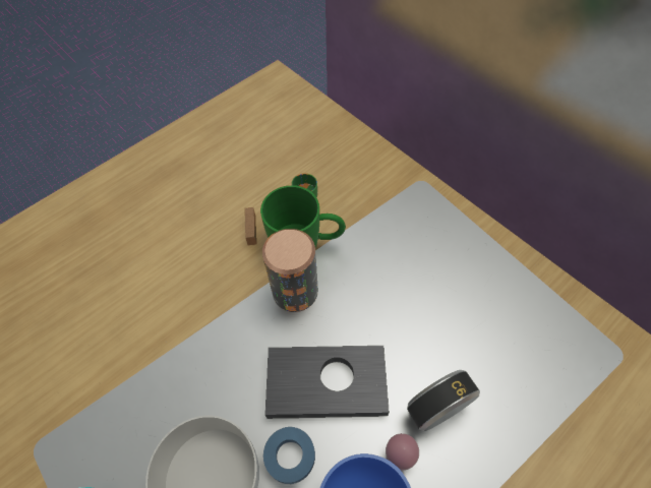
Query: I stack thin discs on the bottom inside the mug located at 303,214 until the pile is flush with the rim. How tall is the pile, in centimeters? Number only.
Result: 8.5
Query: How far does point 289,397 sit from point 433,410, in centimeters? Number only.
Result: 17.8
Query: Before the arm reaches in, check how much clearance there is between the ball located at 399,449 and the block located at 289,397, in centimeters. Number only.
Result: 2.6
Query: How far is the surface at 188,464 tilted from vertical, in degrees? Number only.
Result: 90
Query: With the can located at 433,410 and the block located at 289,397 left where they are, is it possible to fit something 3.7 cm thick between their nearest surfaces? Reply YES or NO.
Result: NO
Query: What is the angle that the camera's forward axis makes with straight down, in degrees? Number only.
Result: 31
